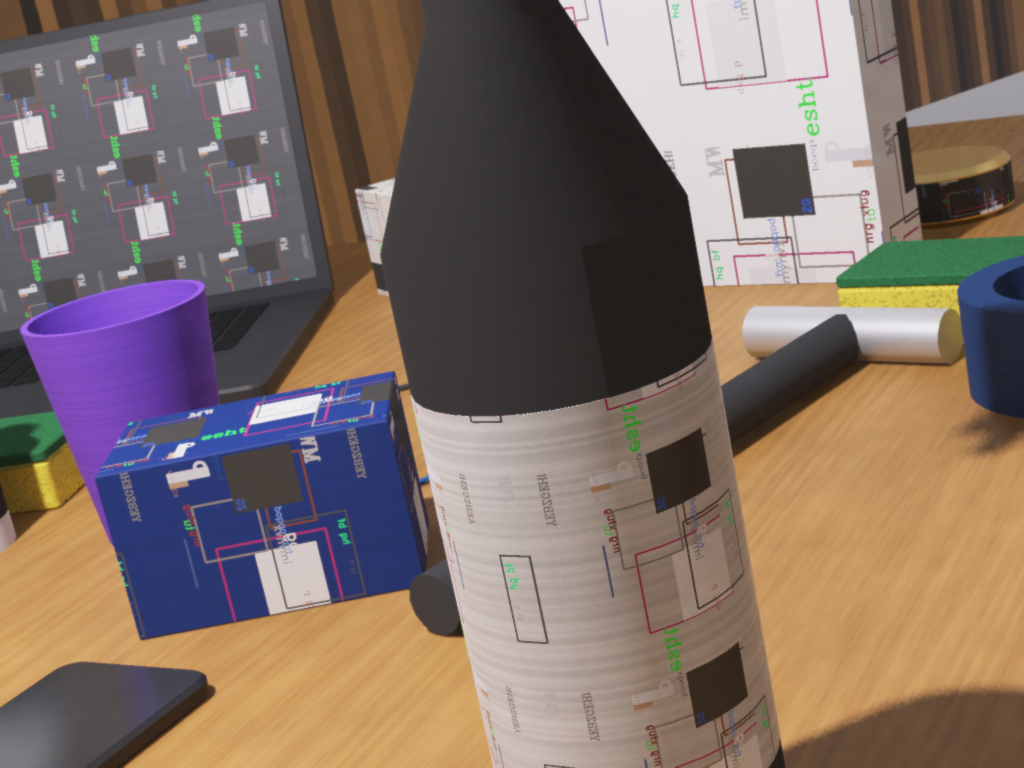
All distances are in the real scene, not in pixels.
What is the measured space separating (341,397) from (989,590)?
276mm

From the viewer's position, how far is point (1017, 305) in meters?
0.757

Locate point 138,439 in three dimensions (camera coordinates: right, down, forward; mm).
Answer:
(-156, 23, 737)

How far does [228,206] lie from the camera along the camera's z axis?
1.240 meters

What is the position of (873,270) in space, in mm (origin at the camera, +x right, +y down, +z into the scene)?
(186, -58, 909)

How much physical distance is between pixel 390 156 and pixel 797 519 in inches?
154.03

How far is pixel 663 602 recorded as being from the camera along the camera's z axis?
0.419m

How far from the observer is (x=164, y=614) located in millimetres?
715

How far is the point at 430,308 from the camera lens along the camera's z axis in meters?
0.407

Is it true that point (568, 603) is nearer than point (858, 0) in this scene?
Yes

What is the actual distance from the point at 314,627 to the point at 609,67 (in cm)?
48.9

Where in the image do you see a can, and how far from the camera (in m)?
[962,184], 1.094 m

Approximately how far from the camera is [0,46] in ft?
4.088

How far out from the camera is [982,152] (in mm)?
1130

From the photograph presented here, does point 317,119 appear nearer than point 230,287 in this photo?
No

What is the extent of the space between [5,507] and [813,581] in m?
0.425

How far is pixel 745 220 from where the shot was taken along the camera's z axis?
105.1 centimetres

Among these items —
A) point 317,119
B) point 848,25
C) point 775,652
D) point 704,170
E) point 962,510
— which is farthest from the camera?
point 317,119
